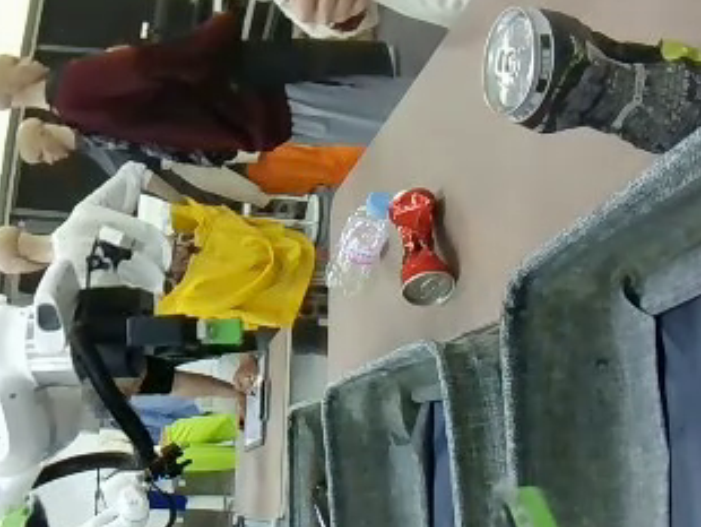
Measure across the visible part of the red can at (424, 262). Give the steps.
Real span ≈ 12.1 cm
Endpoints: (412, 188), (432, 304)
Span in pixels = sqrt((432 - 412)^2 + (304 - 188)^2) = 118 px
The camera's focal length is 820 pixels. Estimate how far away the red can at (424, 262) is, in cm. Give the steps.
Depth = focal length * real span / span in pixels = 820 * 12.1 / 118 = 84.1 cm
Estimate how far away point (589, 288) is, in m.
0.45
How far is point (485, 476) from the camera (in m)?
0.51
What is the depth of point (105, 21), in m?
5.56
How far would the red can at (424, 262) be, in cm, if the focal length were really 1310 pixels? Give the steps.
Depth = focal length * real span / span in pixels = 1310 * 12.1 / 118 = 134.3 cm
